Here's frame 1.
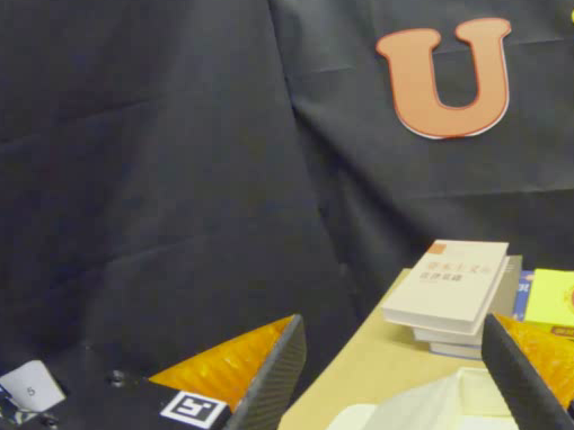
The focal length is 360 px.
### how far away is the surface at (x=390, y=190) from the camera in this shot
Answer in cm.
91.7

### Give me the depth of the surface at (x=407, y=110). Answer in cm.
82.1

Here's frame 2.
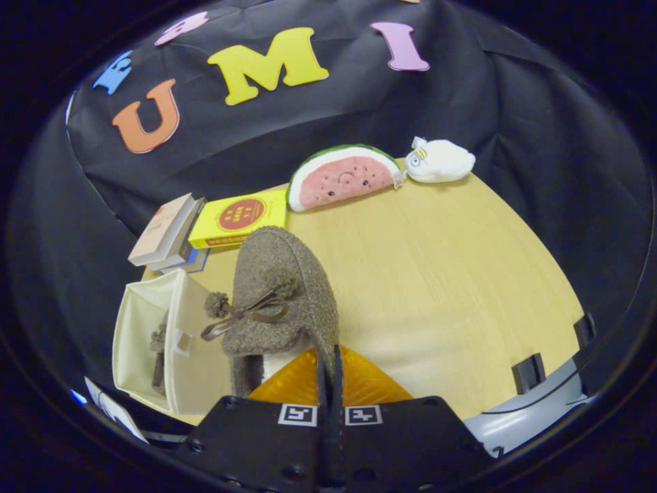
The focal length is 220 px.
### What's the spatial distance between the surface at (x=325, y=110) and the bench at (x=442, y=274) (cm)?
69.6

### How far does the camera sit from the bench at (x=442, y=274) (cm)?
37.3

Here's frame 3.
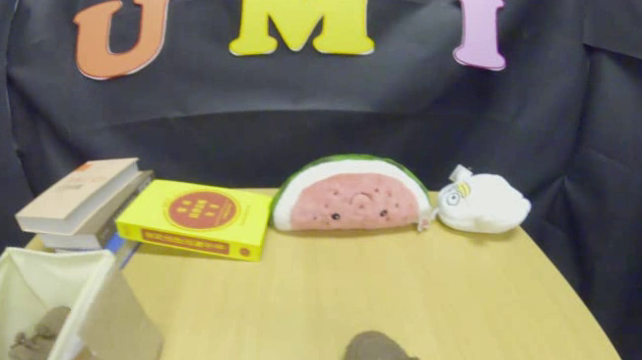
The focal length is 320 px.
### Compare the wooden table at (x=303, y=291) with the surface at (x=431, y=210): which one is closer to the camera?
wooden table at (x=303, y=291)

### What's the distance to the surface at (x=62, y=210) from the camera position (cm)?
43.3

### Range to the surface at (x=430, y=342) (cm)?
34.4

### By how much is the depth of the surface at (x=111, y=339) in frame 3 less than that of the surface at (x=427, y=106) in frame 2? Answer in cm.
39.4

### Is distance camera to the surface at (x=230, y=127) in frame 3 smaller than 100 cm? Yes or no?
Yes

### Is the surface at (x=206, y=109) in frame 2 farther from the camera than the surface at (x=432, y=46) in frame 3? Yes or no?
No

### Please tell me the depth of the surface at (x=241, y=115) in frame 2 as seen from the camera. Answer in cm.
59.1

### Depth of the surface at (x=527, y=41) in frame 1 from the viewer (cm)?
58.4

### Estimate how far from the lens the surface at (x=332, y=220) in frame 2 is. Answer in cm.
55.5

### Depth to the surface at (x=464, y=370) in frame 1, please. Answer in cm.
35.9

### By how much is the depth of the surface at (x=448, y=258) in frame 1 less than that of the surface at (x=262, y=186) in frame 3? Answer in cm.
22.6

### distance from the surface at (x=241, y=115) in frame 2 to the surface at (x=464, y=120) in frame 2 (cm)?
88.8

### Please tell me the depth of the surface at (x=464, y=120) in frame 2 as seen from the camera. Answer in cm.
65.3

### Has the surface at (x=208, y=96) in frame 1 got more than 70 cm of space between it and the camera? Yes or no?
Yes

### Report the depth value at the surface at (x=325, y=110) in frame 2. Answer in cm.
62.7

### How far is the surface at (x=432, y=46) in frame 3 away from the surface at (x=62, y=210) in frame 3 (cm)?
94.5

